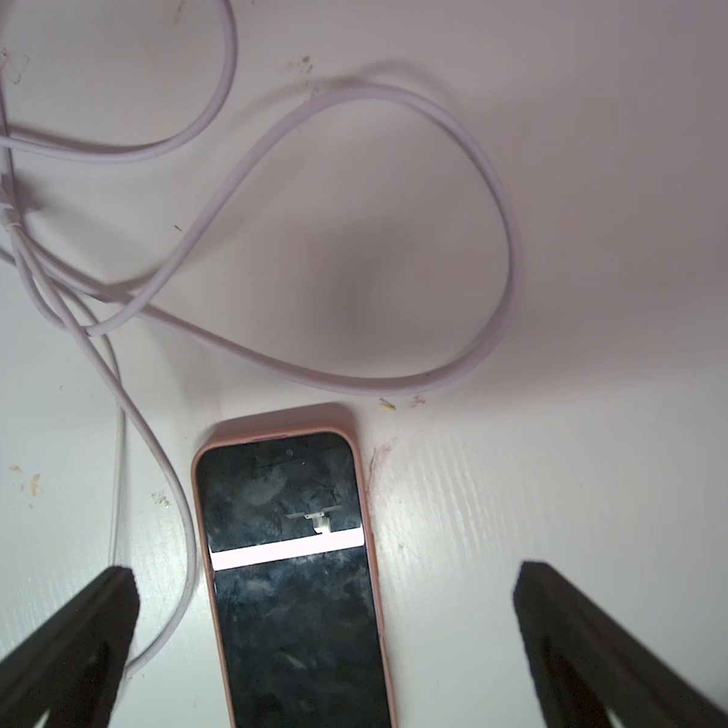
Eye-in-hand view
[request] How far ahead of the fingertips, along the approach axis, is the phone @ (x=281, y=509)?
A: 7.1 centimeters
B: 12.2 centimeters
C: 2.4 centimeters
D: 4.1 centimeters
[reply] A
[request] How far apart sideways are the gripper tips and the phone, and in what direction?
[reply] 1.9 centimeters left.
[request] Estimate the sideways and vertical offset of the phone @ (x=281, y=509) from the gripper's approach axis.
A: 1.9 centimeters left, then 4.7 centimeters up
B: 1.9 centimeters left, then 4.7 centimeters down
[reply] B
